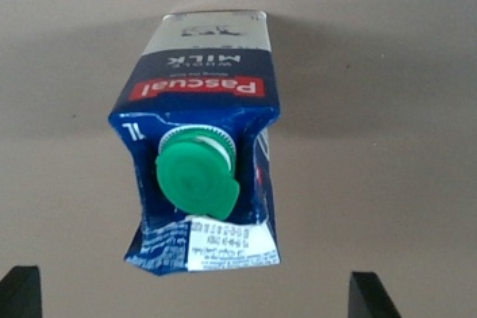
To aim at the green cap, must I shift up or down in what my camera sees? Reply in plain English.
Should be up.
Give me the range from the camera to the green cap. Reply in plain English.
Looks like 198 millimetres.
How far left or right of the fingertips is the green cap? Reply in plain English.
2 millimetres to the left, approximately.
